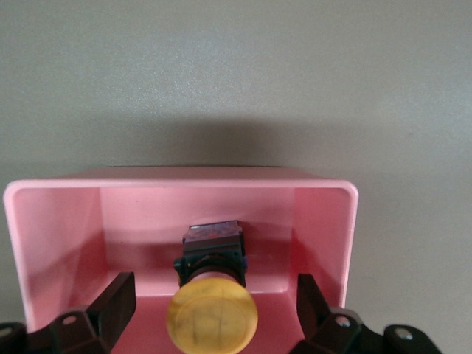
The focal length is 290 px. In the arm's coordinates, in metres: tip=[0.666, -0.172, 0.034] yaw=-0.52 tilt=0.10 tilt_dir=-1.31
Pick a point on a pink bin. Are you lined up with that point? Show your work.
Pink bin: at (84, 228)
Going straight down, the gripper lands at: (219, 282)
Error right in the picture ~ -0.075 m
Error up in the picture ~ 0.033 m
Picture right, in the arm's axes = (cos(yaw), sin(yaw)) = (cos(-0.52), sin(-0.52)) = (0.868, -0.497)
Picture up, in the arm's axes = (-sin(yaw), cos(yaw)) = (0.497, 0.868)
Move = error right * picture right + error up * picture up = -0.075 * (0.868, -0.497) + 0.033 * (0.497, 0.868) = (-0.049, 0.066) m
Target = tip + move = (0.666, -0.172) + (-0.049, 0.066) = (0.617, -0.106) m
Length of the move = sqrt((-0.049)**2 + 0.066**2) = 0.082 m
Lined up (within 0.02 m)? 0.082 >= 0.02, so no
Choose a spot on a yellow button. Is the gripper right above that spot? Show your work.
Yellow button: at (212, 313)
Going straight down, the gripper lands at: (219, 282)
Error right in the picture ~ -0.004 m
Error up in the picture ~ 0.015 m, after correcting for the viewing angle (in raw pixels, the point is below the landing spot)
Picture right, in the arm's axes = (cos(yaw), sin(yaw)) = (cos(-0.52), sin(-0.52)) = (0.868, -0.497)
Picture up, in the arm's axes = (-sin(yaw), cos(yaw)) = (0.497, 0.868)
Move = error right * picture right + error up * picture up = -0.004 * (0.868, -0.497) + 0.015 * (0.497, 0.868) = (0.004, 0.015) m
Target = tip + move = (0.666, -0.172) + (0.004, 0.015) = (0.670, -0.157) m
Length of the move = sqrt(0.004**2 + 0.015**2) = 0.016 m
Lined up (within 0.02 m)? 0.016 < 0.02, so yes
